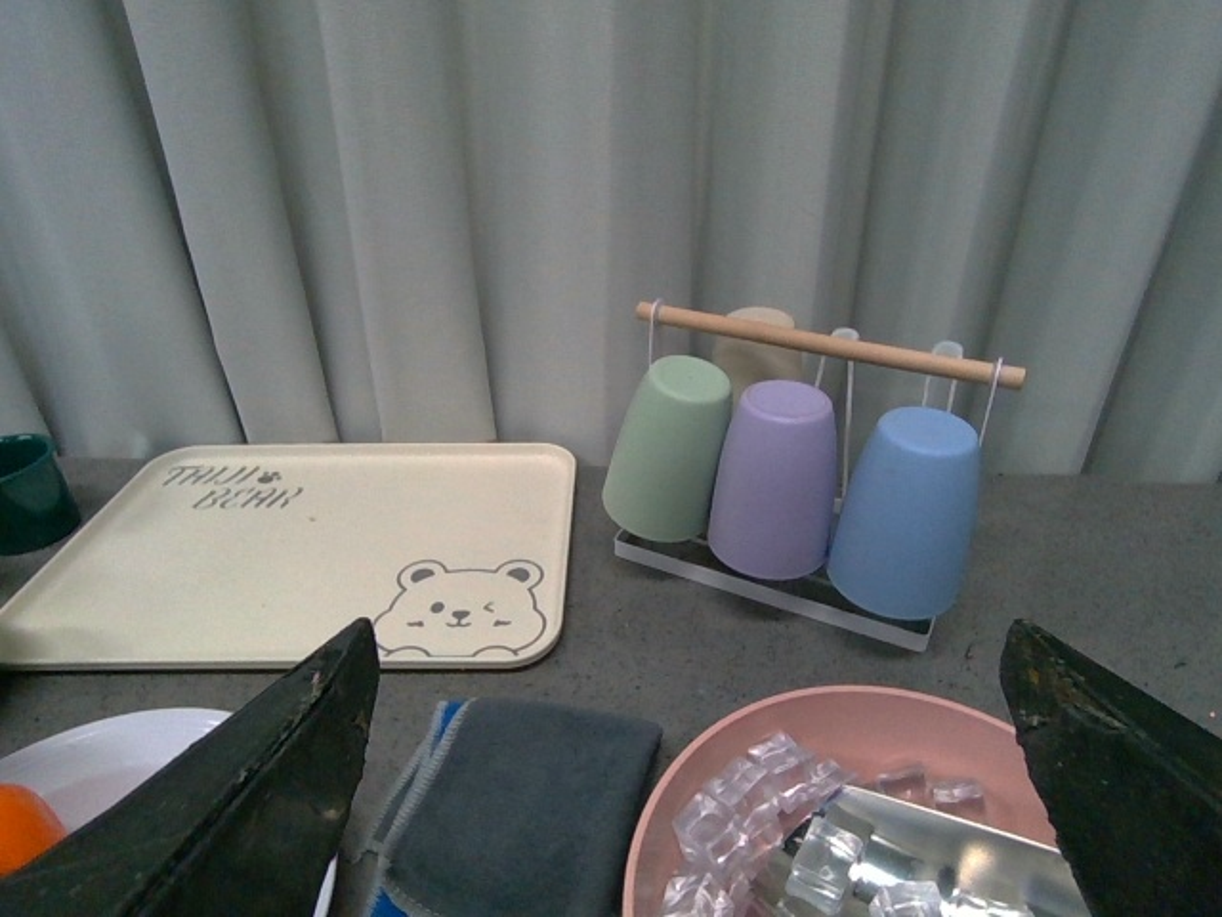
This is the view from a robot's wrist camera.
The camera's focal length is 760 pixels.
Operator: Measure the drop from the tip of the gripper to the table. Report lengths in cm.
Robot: Roughly 28.0 centimeters.
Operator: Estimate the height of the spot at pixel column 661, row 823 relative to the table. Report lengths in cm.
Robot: Roughly 8.6 centimeters.
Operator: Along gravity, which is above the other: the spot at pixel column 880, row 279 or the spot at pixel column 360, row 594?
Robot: The spot at pixel column 880, row 279.
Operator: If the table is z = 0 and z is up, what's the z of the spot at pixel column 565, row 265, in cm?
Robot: Roughly 18.8 centimeters.
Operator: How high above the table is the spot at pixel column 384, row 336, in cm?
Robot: Roughly 13.1 centimeters.
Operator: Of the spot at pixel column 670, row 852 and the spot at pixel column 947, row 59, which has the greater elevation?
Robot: The spot at pixel column 947, row 59.
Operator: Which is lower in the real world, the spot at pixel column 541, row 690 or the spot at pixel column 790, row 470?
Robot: The spot at pixel column 541, row 690.
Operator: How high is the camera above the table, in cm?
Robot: Roughly 35.0 centimeters.
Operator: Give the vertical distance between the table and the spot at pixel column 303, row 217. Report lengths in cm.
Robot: Roughly 22.3 centimeters.
